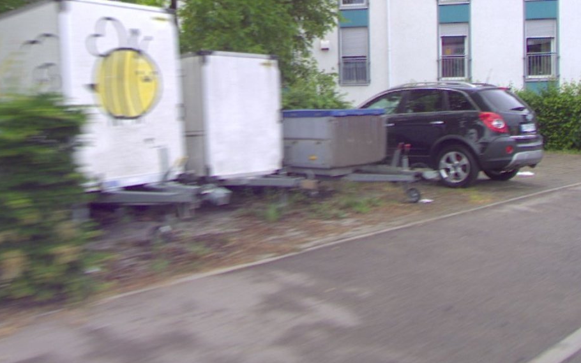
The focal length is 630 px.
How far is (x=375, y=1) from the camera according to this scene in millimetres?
24247

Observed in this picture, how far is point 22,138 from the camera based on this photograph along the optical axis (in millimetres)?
4102

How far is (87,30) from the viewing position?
20.0 feet

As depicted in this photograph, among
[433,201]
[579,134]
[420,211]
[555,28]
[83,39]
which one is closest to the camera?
[83,39]

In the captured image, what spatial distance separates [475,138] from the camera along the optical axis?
34.9ft

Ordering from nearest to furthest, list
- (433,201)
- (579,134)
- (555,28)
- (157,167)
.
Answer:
(157,167) < (433,201) < (579,134) < (555,28)

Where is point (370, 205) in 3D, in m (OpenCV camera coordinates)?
(1.00, 0.27, 8.37)

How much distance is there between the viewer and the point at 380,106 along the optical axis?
9892mm

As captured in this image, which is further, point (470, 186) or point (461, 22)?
point (461, 22)

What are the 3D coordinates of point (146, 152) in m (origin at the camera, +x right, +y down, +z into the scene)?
(-1.57, -0.30, 6.77)

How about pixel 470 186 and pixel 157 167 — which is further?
pixel 470 186

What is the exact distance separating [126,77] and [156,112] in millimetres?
538

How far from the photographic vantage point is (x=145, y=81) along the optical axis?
266 inches

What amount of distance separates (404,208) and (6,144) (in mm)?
5552

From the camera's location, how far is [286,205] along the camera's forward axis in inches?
313

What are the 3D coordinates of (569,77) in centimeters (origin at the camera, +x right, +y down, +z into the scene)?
(996, -369, 2397)

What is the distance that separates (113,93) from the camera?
6.38m

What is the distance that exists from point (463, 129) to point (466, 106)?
0.45 m

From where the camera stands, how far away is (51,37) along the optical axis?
599 centimetres

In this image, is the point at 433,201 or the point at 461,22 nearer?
the point at 433,201

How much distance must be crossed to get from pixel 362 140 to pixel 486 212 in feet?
6.62

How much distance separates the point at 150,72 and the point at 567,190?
6964 millimetres

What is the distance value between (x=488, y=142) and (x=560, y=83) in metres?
10.6
